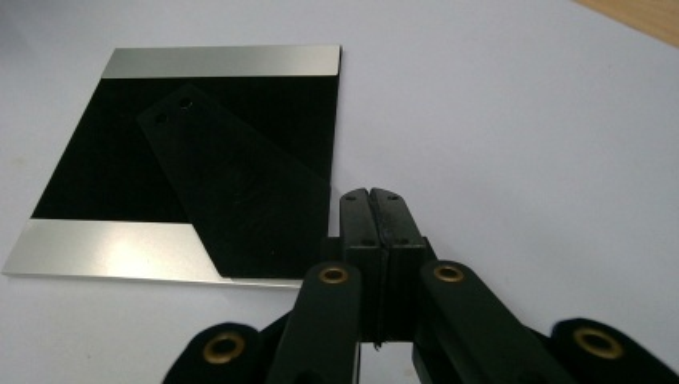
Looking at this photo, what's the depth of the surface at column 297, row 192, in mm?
175

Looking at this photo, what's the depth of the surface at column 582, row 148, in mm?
191

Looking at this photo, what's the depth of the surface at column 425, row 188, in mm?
184

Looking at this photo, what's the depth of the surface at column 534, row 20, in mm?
240

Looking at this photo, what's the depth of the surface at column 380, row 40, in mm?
238

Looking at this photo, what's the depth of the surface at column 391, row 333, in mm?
78

